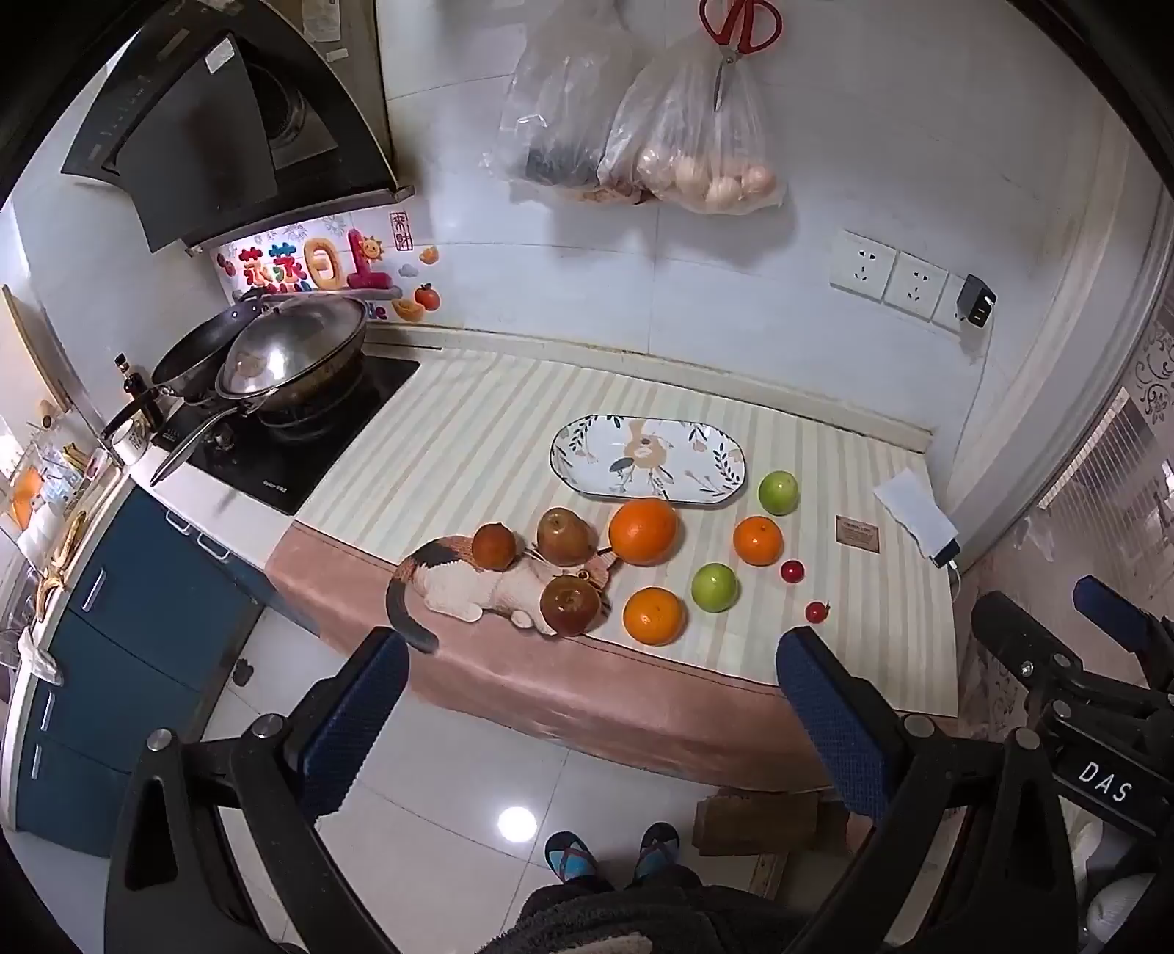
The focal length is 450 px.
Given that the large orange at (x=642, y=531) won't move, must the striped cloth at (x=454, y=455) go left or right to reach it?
Right.
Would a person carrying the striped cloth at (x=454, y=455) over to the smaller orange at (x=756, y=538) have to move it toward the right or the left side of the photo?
Right.
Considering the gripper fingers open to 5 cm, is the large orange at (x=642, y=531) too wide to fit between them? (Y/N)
Y.
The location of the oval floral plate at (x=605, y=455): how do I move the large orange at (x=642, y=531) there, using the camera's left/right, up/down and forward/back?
Left 3.7 cm; up 10.1 cm; forward 14.8 cm.
